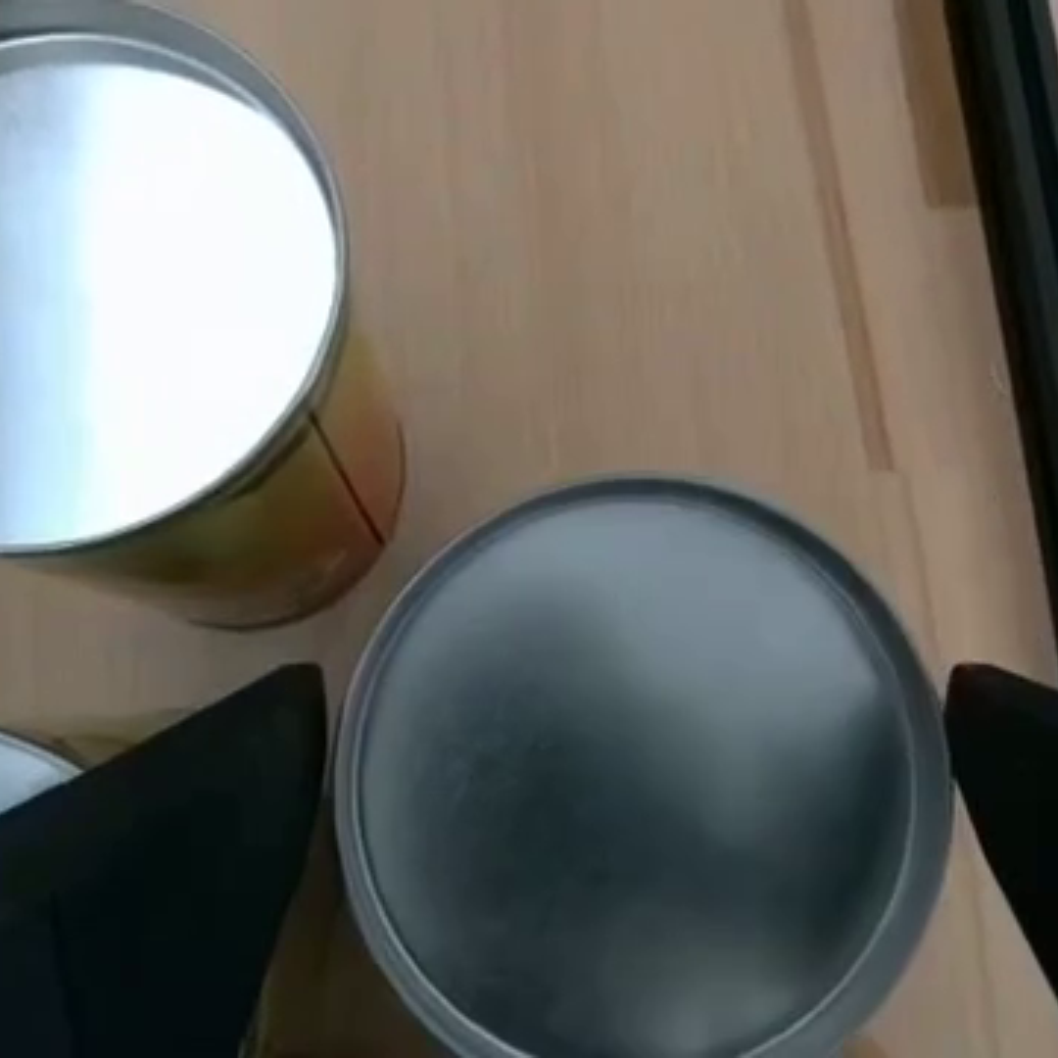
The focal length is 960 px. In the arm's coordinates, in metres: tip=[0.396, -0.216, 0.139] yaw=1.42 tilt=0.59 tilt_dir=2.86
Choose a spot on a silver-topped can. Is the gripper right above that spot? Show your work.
Silver-topped can: pixel (642, 768)
Spot straight below the gripper: (651, 696)
Error right in the image ≈ -0.004 m
Error up in the image ≈ -0.009 m
Image right, in the arm's axes = (cos(yaw), sin(yaw)) = (cos(1.42), sin(1.42)) = (0.150, 0.989)
Image up, in the arm's axes = (-sin(yaw), cos(yaw)) = (-0.989, 0.150)
Move = error right · image right + error up · image up = -0.004 · (0.150, 0.989) + (-0.009) · (-0.989, 0.150) = (0.008, -0.005) m
Target = tip + move = (0.396, -0.216) + (0.008, -0.005) = (0.404, -0.221) m
Length of the move = √(0.008² + (-0.005)²) = 0.009 m
Lined up (within 0.02 m)? 0.009 < 0.02, so yes
